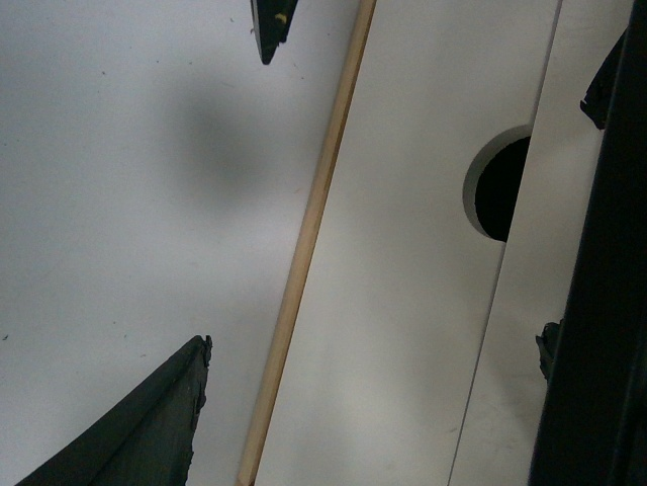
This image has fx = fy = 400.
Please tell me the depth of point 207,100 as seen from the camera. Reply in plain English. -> Point 207,100 sits 7.5in from the camera.
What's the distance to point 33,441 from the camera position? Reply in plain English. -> Point 33,441 sits 6.4in from the camera.
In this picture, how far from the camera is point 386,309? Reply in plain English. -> Measured from the camera, point 386,309 is 6.4in away.
